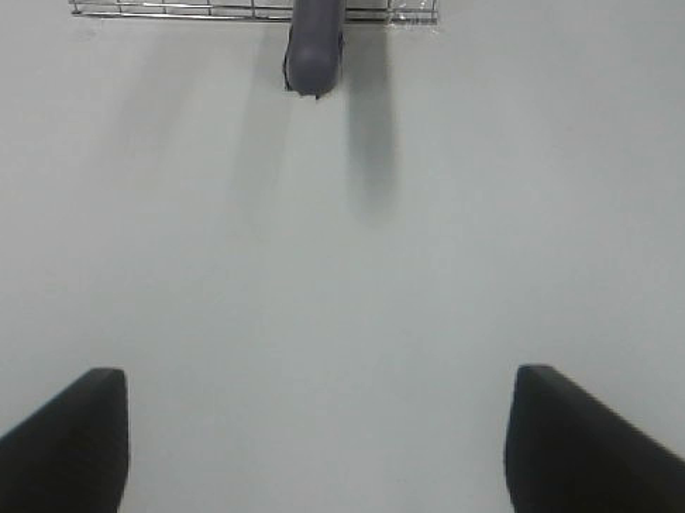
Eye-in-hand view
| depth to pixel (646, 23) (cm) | 57 |
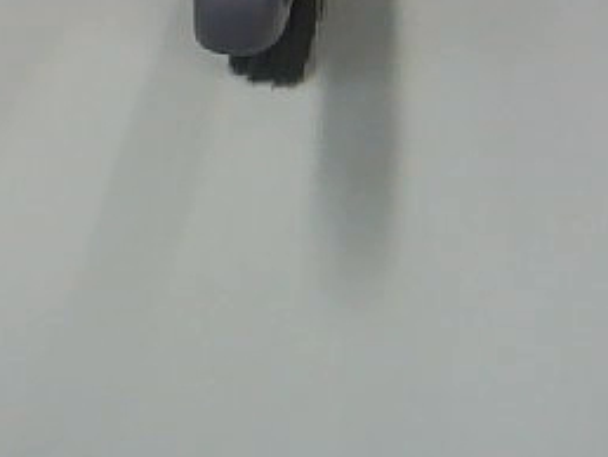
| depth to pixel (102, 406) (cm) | 40 |
